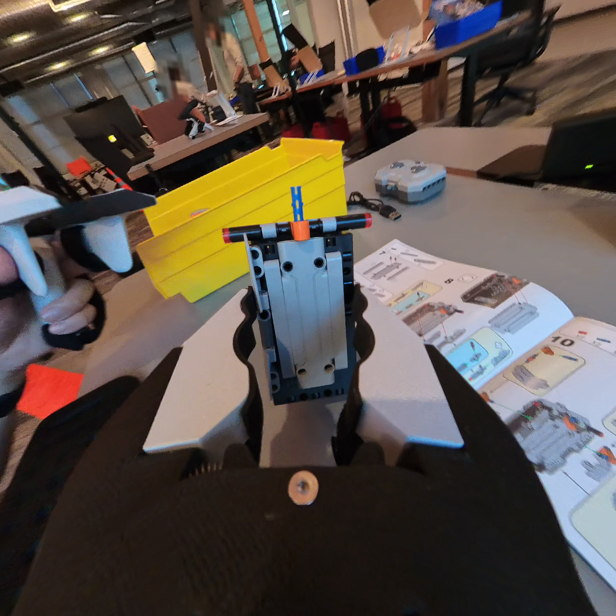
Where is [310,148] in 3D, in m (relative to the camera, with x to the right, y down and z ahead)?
(0.004, -0.249, 0.403)

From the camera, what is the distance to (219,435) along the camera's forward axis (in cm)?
6.5

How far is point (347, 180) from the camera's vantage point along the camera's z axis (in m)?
0.51

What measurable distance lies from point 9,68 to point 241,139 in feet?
20.77

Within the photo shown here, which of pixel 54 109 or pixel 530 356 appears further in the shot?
pixel 54 109

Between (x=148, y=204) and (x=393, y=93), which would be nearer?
(x=148, y=204)

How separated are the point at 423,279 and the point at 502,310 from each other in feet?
0.24

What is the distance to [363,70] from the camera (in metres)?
2.12

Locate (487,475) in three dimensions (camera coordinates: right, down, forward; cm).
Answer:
(3.9, 3.6, 5.6)

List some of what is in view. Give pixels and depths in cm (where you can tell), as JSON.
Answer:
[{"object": "blue pin", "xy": [296, 201], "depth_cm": 12.2}, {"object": "USB cable", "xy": [376, 206]}, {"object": "open instruction booklet", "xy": [500, 350], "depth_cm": 17.5}, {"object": "grey control box", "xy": [410, 180], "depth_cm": 35.3}, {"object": "yellow bin", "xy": [233, 206], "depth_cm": 30.8}]

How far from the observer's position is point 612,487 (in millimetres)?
118

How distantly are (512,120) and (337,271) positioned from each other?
3268 millimetres

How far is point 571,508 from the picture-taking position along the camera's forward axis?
0.384 ft

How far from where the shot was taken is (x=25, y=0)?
3703mm

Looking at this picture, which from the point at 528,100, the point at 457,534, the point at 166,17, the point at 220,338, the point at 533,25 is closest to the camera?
the point at 457,534

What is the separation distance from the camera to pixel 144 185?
159.4 cm

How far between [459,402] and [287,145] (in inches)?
20.40

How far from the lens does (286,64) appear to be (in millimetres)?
2443
